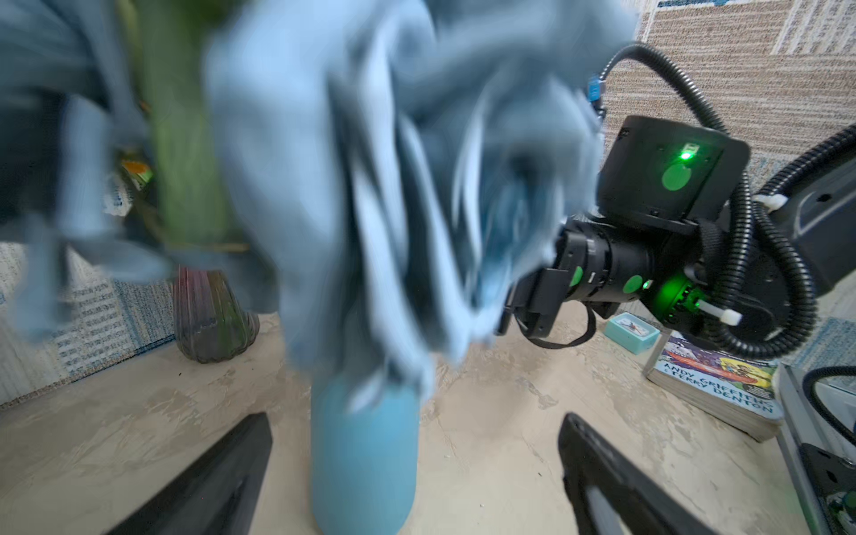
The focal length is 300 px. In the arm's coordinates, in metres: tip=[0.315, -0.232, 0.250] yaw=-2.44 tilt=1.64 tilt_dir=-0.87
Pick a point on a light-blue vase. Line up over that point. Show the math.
Light-blue vase: at (364, 444)
Spot straight below the gripper: below the picture
Offset right in the picture ≈ -0.024 m
Offset up in the picture ≈ 0.077 m
Picture right, in the arm's axes = (cos(yaw), sin(yaw)) = (cos(-2.44), sin(-2.44)) = (-0.764, -0.645)
Picture up, in the arm's axes = (-sin(yaw), cos(yaw)) = (0.645, -0.764)
Move = offset right · picture right + offset up · picture up = -0.024 · (-0.764, -0.645) + 0.077 · (0.645, -0.764) = (0.068, -0.043) m
New position = tip + move = (0.315, -0.232) + (0.068, -0.043) = (0.383, -0.275) m
Length of the move = √(0.068² + (-0.043)²) = 0.080 m
Lined up before the move (within 0.02 m)? 0.080 ≥ 0.02, so no
